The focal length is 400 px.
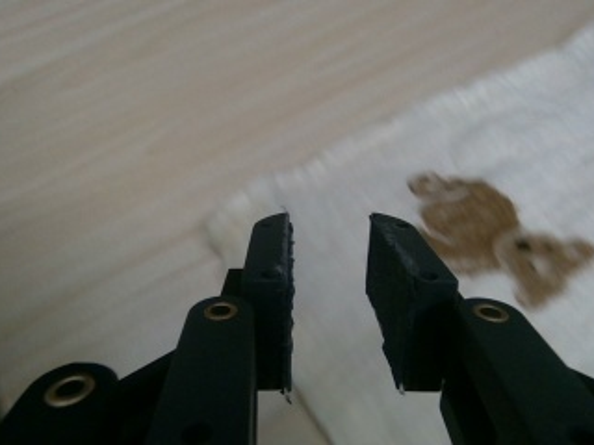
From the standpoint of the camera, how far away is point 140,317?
0.155 meters

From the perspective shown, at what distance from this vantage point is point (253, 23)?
0.235 m

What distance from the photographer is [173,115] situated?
0.664 feet

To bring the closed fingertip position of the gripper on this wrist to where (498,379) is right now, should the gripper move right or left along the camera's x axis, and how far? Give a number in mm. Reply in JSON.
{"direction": "right", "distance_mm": 19}

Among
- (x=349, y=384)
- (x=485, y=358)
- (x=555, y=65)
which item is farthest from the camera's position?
(x=555, y=65)

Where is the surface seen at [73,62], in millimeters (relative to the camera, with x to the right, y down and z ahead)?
(-125, -89, 222)

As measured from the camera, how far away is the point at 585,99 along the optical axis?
0.203 metres

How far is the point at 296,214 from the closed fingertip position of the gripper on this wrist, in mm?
63

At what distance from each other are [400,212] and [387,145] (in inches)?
1.43

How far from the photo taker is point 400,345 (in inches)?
3.20

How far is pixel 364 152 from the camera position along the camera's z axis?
0.189 m

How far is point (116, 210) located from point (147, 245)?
0.080ft

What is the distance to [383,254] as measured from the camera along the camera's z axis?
93 millimetres

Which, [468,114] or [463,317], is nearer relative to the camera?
[463,317]

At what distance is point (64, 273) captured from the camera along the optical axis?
164mm

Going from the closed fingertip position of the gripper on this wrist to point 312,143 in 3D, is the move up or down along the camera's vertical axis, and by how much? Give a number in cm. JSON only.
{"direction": "up", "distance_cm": 4.5}

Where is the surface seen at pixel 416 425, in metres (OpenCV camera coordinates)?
(0.041, 0.069, 0.137)

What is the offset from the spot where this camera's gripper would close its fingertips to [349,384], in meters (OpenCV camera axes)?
(0.010, 0.050, 0.029)

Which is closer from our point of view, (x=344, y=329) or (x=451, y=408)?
(x=451, y=408)

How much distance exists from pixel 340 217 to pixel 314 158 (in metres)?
0.033

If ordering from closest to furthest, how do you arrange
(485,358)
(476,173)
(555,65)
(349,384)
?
1. (485,358)
2. (349,384)
3. (476,173)
4. (555,65)

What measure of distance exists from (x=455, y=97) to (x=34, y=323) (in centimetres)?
21.6

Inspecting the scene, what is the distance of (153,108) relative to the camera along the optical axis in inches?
8.07

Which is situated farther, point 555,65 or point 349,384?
point 555,65

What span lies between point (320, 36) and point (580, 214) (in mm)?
159

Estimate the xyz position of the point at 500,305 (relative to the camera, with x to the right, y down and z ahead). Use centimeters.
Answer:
(3.8, 1.5, 7.5)
